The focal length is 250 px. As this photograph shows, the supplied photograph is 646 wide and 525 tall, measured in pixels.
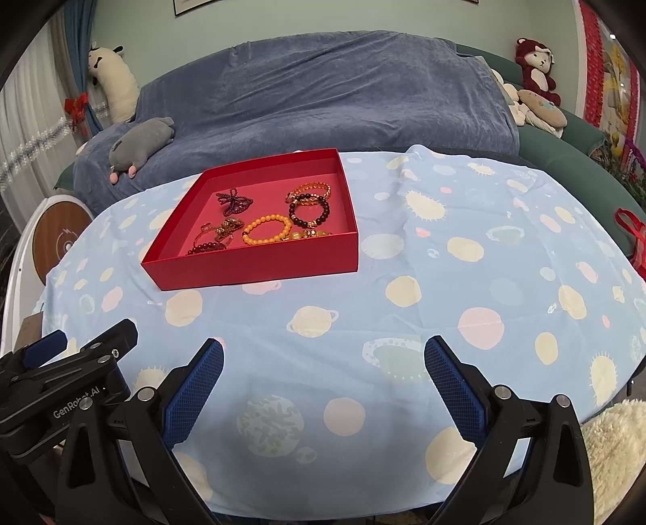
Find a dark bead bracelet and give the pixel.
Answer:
[309, 210]

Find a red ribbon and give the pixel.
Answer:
(641, 250)

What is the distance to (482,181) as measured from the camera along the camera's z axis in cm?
36.8

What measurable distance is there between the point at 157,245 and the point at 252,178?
0.212 m

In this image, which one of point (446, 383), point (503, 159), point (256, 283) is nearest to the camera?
point (446, 383)

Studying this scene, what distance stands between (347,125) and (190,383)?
974 mm

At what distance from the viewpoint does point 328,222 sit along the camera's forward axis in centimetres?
31.1

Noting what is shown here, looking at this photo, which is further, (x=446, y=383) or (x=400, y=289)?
(x=400, y=289)

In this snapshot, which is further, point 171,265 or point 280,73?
point 280,73

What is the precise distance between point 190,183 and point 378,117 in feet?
2.587

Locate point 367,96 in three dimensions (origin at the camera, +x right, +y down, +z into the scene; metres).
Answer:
(0.208, -0.852, 0.990)

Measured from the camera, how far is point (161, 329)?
0.726 ft

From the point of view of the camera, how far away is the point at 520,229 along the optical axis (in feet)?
0.889

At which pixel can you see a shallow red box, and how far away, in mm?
[259, 271], 243 mm

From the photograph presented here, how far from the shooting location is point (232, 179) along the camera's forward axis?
40.2 cm

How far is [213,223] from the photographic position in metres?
0.345

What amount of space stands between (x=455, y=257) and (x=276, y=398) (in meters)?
0.226

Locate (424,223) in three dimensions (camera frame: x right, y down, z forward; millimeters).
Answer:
(126, -60, 292)

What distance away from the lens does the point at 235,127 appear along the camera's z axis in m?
0.993

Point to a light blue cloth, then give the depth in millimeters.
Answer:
(464, 250), 256 millimeters

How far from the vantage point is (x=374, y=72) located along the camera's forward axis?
0.964 meters

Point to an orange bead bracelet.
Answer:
(267, 229)
